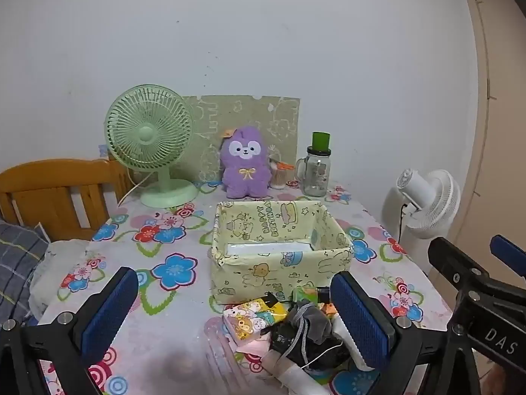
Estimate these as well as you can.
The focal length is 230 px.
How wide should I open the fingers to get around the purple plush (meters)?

~0.13 m

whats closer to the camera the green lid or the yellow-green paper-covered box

the yellow-green paper-covered box

